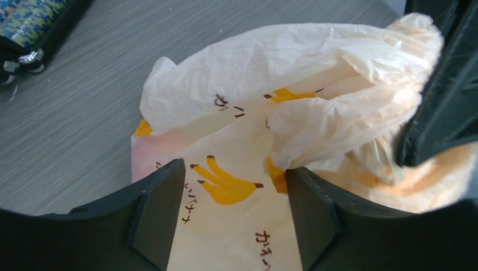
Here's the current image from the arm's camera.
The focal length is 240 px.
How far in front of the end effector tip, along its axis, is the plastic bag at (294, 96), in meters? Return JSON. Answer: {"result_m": 0.007}
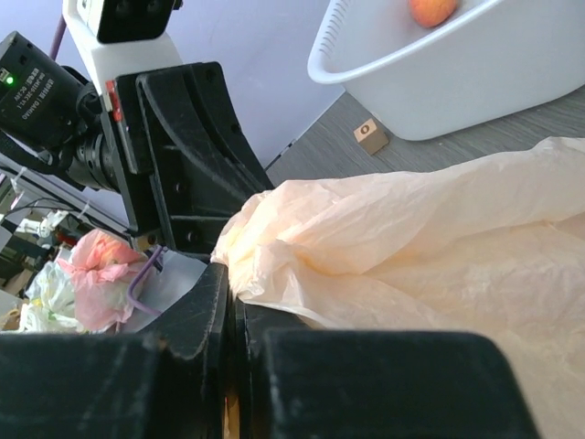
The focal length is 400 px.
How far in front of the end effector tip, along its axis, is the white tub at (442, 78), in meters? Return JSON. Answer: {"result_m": 0.254}
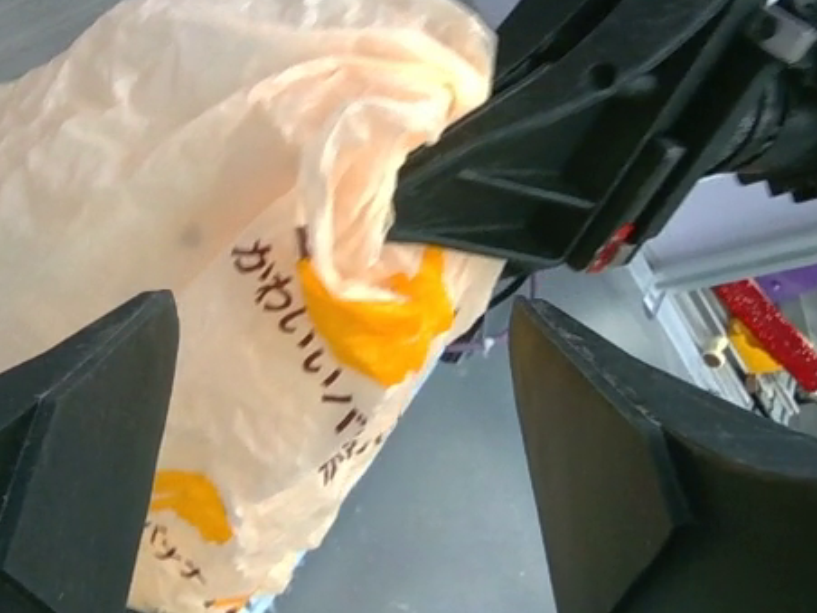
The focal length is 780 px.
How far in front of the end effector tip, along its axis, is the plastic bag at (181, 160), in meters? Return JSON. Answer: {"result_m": 0.053}
